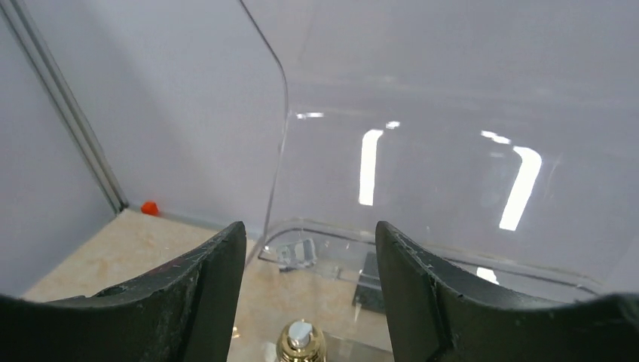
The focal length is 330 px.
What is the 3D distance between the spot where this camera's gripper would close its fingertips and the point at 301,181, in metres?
0.464

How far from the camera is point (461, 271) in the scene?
91mm

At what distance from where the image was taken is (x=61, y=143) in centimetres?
68.5

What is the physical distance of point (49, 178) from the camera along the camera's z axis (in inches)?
26.54

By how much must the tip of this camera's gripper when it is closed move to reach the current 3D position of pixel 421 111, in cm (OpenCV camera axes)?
(14.6, -12.0, 30.6)

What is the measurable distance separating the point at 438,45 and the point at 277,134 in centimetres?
29.0

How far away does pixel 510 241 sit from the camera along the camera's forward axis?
537mm

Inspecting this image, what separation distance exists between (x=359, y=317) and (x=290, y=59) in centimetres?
42.7

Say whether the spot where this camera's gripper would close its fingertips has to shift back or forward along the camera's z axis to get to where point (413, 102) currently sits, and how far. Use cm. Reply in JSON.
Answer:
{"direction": "forward", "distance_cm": 30.1}

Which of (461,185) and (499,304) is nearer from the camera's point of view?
(499,304)

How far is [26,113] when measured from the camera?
24.33 inches

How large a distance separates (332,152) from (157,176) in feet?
1.423

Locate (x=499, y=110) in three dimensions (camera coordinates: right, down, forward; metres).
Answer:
(0.232, -0.094, 0.417)

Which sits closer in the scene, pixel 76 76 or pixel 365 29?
pixel 365 29

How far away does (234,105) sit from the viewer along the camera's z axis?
0.558 m

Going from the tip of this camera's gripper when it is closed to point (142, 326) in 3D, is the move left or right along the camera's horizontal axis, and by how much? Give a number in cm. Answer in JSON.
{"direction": "left", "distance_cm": 2.9}

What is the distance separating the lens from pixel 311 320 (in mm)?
544

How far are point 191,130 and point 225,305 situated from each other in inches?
22.48

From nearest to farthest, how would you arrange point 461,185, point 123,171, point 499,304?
point 499,304 < point 461,185 < point 123,171

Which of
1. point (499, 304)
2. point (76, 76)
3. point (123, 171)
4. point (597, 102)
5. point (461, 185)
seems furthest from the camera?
point (123, 171)

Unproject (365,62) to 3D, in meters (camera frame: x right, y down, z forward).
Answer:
(0.061, -0.162, 0.440)

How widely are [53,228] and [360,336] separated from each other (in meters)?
0.687

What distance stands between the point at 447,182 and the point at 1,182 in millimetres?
798

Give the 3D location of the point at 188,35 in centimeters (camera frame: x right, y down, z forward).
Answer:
(-20.6, -23.2, 50.6)

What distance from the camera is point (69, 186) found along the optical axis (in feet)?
2.351

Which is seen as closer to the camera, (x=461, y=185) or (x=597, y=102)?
(x=597, y=102)

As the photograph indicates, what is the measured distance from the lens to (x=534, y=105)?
0.399 meters
